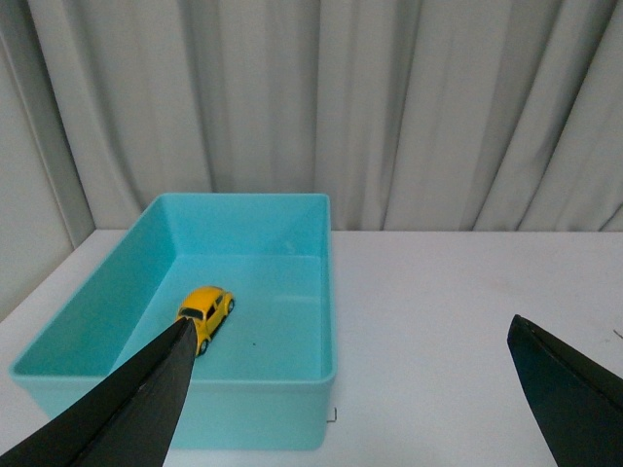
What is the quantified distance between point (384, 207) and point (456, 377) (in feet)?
0.966

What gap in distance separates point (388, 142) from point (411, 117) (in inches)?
1.91

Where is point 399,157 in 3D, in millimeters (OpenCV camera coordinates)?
(128, -119, 561)

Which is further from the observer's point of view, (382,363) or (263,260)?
(263,260)

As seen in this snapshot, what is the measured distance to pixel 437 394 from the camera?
38.0 cm

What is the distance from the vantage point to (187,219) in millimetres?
562

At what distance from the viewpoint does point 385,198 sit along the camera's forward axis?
0.609 meters

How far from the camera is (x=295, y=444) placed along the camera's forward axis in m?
0.327

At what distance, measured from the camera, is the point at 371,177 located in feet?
1.893

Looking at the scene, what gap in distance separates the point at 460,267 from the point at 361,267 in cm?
15.2

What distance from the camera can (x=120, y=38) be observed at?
49.1 cm

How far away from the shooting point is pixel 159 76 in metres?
0.503

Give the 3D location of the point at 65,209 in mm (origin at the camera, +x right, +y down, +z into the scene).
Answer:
(-359, -43, 564)

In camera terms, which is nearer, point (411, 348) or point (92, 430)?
point (92, 430)

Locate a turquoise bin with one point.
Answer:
(293,390)

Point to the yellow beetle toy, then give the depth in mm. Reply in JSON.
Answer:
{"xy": [205, 313], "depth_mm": 402}

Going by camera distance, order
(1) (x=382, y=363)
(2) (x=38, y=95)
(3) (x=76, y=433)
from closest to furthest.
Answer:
(3) (x=76, y=433) → (1) (x=382, y=363) → (2) (x=38, y=95)

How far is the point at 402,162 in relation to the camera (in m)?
0.568

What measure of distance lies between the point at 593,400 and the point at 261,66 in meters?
0.511
